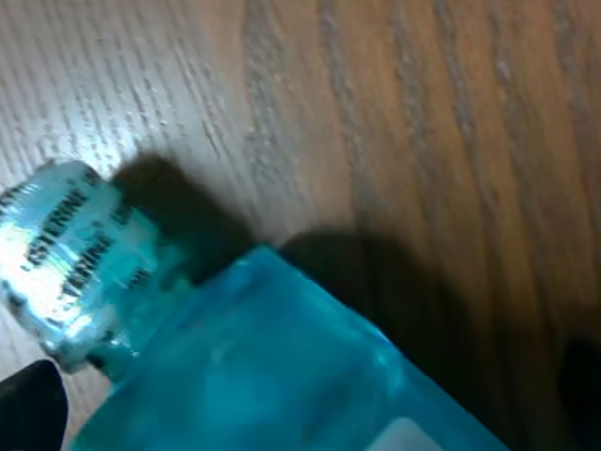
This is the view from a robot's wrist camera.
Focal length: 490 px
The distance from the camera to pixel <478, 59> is 4.0 inches.
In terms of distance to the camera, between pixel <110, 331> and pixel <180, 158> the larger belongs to pixel <180, 158>.
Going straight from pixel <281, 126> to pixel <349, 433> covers 2.6 inches.
